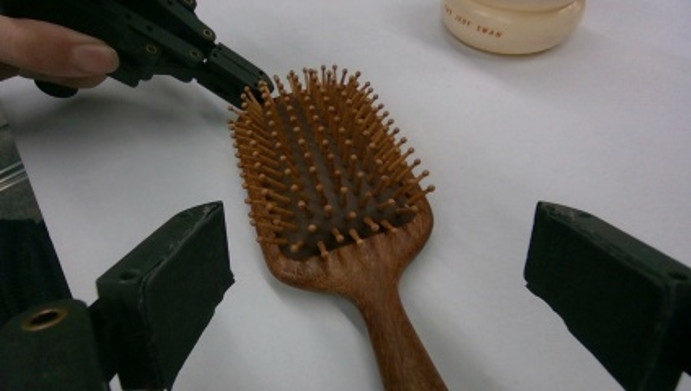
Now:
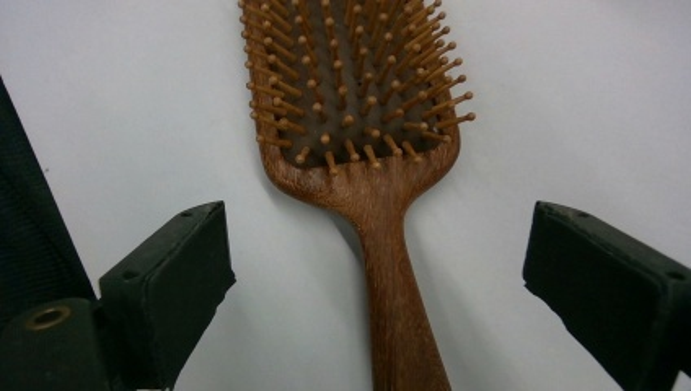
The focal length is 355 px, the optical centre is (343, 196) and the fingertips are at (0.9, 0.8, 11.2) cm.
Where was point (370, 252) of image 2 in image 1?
[372, 322]
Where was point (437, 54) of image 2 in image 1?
[394, 148]
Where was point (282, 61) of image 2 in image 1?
[271, 177]
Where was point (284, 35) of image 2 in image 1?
[270, 159]
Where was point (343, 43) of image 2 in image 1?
[316, 155]
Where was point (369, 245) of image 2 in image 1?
[369, 316]
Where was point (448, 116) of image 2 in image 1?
[416, 192]
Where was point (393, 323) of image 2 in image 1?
[406, 386]
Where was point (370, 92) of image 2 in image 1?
[343, 185]
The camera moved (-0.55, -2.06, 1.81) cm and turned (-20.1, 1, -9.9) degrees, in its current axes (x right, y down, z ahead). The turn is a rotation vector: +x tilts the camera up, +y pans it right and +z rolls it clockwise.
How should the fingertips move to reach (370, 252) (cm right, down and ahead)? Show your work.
Same point in image 1: (372, 322)
Lens distortion: small
Corrected for the turn = (372, 322) rotated by (20.1, -1, 9.9) degrees = (354, 195)
Parallax in y = 195 − 252 = -57 px
Pixels from centre = 195 − 196 = -1 px
Depth = (focal length × move down − pixels from centre × move ahead) / parallax = (355 × (-2.06) − (-1) × 1.81) / (-57) = (-731.3 − (-1.81)) / (-57) = -729.49 / (-57) = 12.8 cm
Right of the camera = (x − centre x) × depth / focal length = (370 − 343) × 12.8 / 355 = 1.0 cm
Down from the camera = (y − centre y) × depth / focal length = (252 − 196) × 12.8 / 355 = 2.0 cm
From the fingertips = (right, down, depth) − fingertips = (1.0, 2.0, 12.8) − (0.9, 0.8, 11.2) = (0.1, 1.2, 1.6) cm
Between the fingers? maybe
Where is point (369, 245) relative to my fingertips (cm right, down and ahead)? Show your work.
Same point in image 1: (369, 316)
Lens distortion: small
Corrected for the turn = (369, 316) rotated by (20.1, -1, 9.9) degrees = (352, 190)
Parallax in y = 190 − 245 = -55 px
Pixels from centre = 190 − 196 = -6 px
Depth = (focal length × move down − pixels from centre × move ahead) / parallax = (355 × (-2.06) − (-6) × 1.81) / (-55) = (-731.3 − (-10.86)) / (-55) = -720.44 / (-55) = 13.1 cm
Right of the camera = (x − centre x) × depth / focal length = (369 − 343) × 13.1 / 355 = 1.0 cm
Down from the camera = (y − centre y) × depth / focal length = (245 − 196) × 13.1 / 355 = 1.8 cm
From the fingertips = (right, down, depth) − fingertips = (1.0, 1.8, 13.1) − (0.9, 0.8, 11.2) = (0.1, 1.0, 1.9) cm
Between the fingers? maybe
